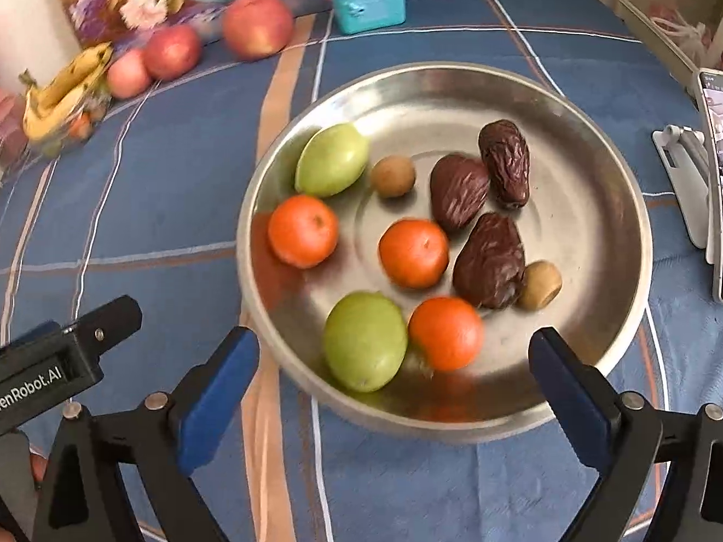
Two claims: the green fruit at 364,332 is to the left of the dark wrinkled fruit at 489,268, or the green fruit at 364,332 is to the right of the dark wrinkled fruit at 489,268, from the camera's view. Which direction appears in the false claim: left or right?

Right.

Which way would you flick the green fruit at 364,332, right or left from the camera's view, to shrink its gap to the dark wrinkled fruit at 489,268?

Right.

